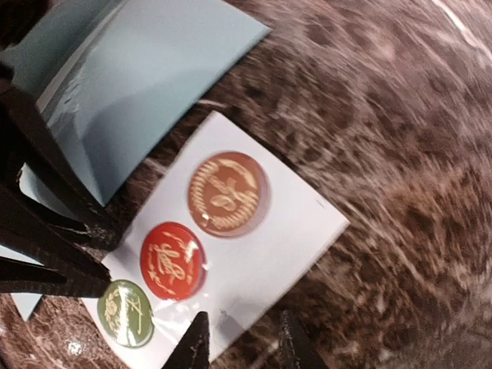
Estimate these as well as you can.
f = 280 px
A person stands across from the camera looking straight at it. To that person, is the brown sticker located at 228,187 on the right or left side of the green sticker located at 123,308?
A) right B) left
B

With x increasing rightward, is the step dx from the image centre to the green sticker located at 123,308 positive?
A) yes B) no
B

In pixel coordinates where y counts downward from the top row, which of the brown sticker located at 228,187 or the round red sticker located at 173,257 has the larger y value?
A) the brown sticker B) the round red sticker
B

